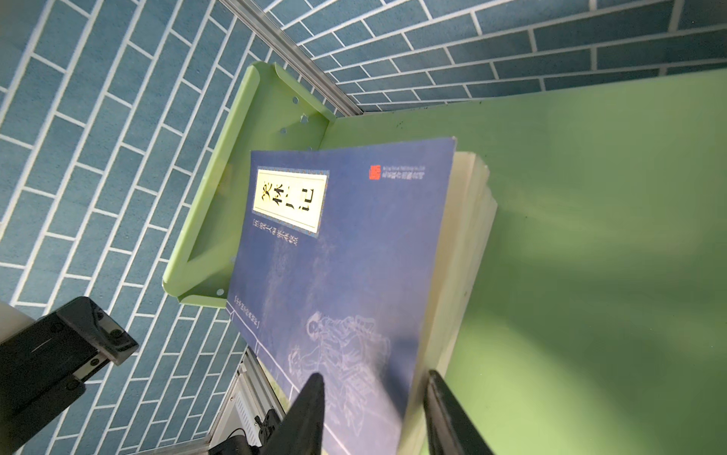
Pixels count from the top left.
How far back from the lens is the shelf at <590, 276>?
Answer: 10.5 cm.
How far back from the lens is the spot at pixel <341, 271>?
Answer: 12.3 cm.
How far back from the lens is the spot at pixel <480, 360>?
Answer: 12.2 cm.
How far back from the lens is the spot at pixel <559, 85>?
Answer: 37.7 cm.
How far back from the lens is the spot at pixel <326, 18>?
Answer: 47.2 cm.
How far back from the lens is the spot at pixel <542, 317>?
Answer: 11.2 cm.
